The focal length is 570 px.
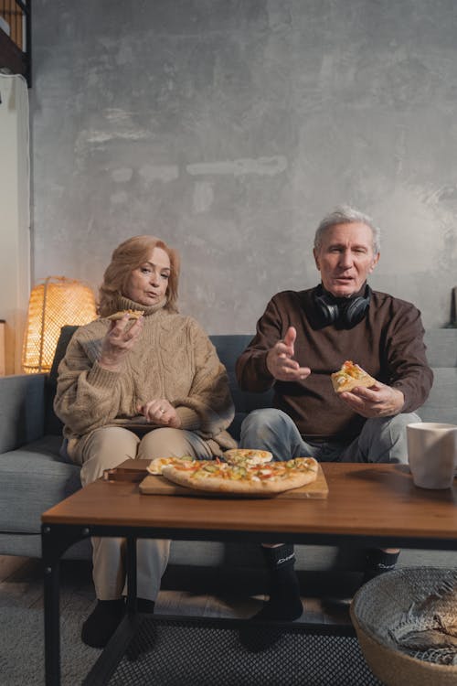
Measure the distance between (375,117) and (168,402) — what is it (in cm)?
227

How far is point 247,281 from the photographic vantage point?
333 centimetres

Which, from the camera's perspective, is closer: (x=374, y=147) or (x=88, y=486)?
(x=88, y=486)

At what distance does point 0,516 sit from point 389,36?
124 inches

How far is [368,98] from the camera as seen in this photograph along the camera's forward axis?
3.22m

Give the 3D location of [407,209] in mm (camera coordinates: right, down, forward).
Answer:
(1004, -753, 3182)

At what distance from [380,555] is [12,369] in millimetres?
2666

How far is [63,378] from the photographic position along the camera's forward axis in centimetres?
186

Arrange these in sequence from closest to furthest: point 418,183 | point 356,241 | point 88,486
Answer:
point 88,486 → point 356,241 → point 418,183

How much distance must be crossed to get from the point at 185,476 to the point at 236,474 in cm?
9

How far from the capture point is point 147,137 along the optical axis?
340cm

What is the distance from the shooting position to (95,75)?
345 centimetres

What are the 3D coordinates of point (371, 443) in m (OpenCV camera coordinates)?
(0.39, 0.27, 1.55)

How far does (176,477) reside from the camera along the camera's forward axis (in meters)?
1.02

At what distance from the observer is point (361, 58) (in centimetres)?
322

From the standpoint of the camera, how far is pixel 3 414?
6.75 ft

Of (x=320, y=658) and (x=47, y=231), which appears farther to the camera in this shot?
(x=47, y=231)

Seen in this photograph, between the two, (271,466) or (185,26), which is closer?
(271,466)

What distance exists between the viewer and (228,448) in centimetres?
190

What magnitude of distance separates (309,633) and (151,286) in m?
1.26

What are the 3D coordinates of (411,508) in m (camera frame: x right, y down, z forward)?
(0.31, 0.28, 0.96)

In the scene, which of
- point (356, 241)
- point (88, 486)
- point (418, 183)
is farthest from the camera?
point (418, 183)

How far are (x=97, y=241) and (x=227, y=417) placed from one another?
1.93m
